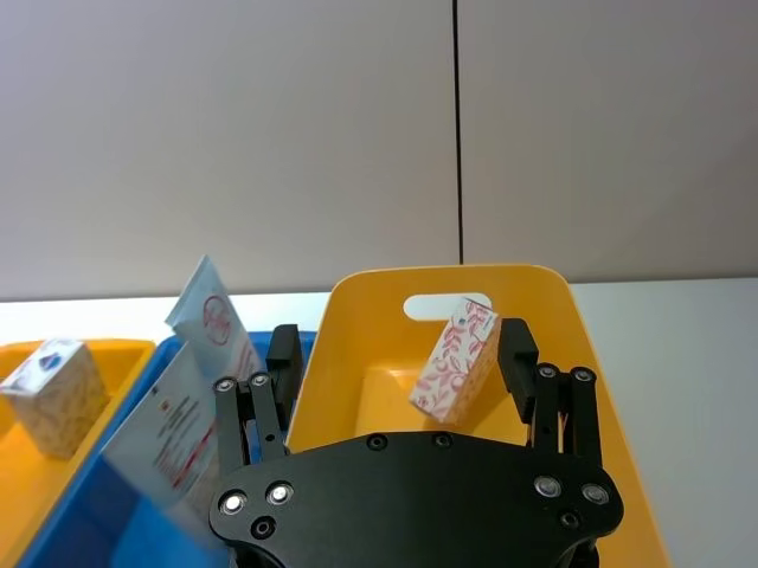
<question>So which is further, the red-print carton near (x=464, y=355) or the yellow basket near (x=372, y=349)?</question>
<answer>the yellow basket</answer>
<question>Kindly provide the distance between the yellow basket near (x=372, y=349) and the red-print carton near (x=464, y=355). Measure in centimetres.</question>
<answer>12 centimetres</answer>
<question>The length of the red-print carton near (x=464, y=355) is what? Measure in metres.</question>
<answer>0.10 metres</answer>
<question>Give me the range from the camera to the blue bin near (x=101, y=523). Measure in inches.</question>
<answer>14 inches</answer>
